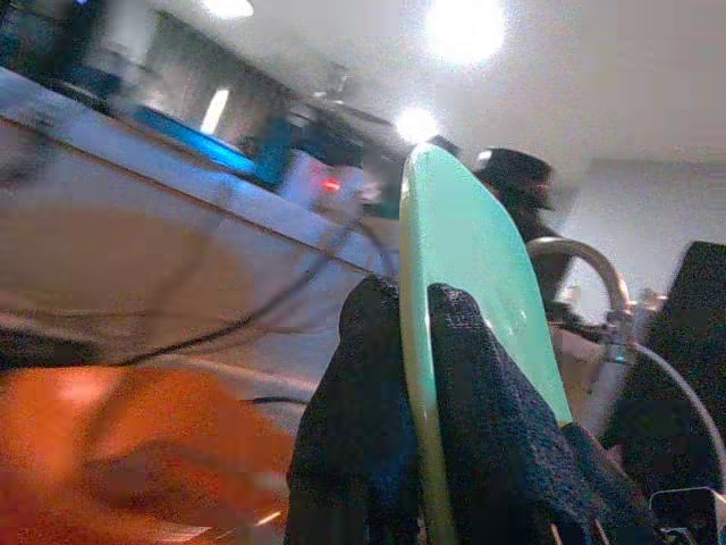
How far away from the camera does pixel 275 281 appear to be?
51.4 centimetres

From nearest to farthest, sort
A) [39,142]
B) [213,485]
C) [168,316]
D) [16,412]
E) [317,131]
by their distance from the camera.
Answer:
[16,412], [213,485], [39,142], [168,316], [317,131]

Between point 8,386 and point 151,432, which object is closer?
point 8,386

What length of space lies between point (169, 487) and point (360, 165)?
405mm

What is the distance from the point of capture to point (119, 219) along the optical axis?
42.4cm

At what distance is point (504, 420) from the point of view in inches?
2.29

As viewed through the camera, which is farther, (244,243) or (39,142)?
(244,243)

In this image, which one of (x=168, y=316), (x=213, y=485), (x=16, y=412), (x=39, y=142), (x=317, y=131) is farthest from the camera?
(x=317, y=131)

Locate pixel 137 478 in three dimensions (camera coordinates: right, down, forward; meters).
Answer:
(-0.158, 0.142, 0.314)

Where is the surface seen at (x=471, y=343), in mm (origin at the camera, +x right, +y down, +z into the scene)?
(16, 10, 67)

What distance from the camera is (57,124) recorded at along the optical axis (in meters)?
0.38

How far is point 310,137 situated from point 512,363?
1.748ft

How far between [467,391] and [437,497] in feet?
0.05

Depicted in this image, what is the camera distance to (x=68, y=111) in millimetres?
380

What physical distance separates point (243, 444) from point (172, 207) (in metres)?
0.23

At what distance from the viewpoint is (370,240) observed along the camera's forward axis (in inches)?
21.64

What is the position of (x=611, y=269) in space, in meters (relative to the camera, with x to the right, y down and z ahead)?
(0.264, -0.004, 0.485)

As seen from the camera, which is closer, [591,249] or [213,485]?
[213,485]

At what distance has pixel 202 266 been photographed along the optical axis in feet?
1.54

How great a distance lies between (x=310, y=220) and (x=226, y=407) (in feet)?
0.72

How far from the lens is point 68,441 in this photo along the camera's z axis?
0.30 m

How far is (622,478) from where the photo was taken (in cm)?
22.9

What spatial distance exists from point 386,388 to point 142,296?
448 mm
